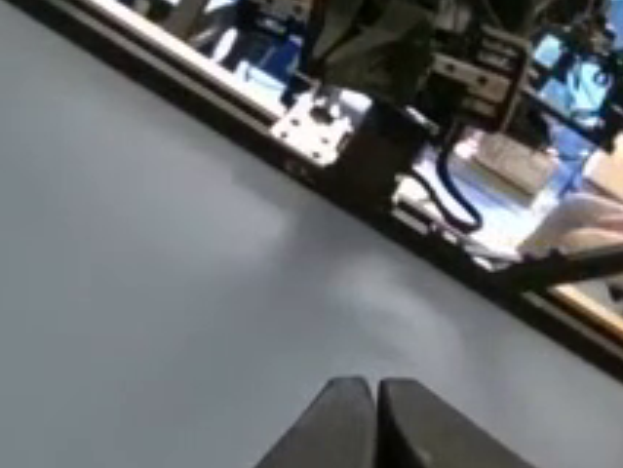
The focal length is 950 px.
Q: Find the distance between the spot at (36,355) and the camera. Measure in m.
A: 0.382
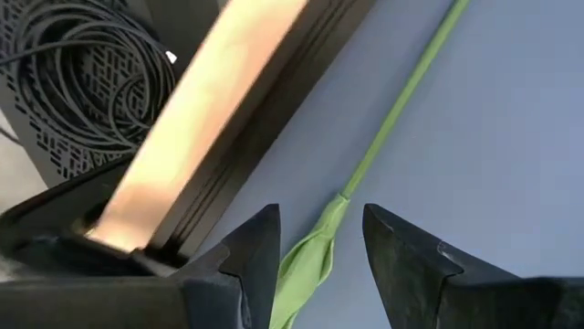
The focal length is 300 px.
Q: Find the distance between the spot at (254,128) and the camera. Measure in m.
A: 0.123
